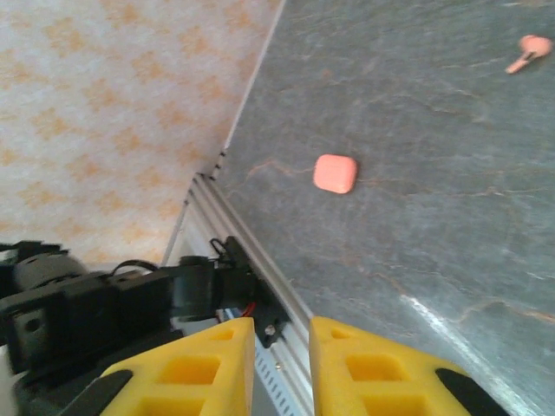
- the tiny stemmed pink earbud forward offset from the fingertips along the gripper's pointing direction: 23 cm.
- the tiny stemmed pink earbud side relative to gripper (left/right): Right.
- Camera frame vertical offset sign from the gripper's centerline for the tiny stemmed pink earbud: Up.
